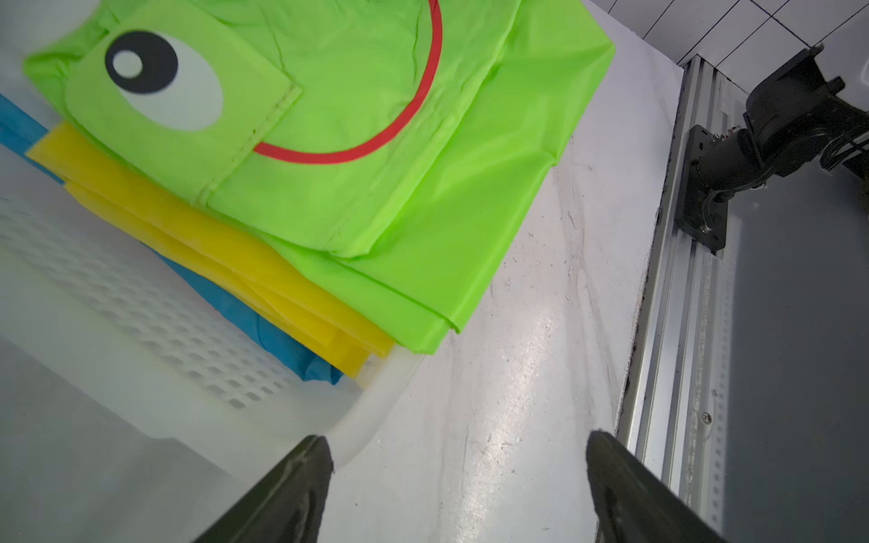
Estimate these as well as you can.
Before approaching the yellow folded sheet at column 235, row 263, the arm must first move 4 in to the left and 1 in up.
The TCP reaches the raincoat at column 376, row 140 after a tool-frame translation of 1 in to the left, 3 in up and 4 in forward.
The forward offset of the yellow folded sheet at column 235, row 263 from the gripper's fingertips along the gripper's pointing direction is 3 in.
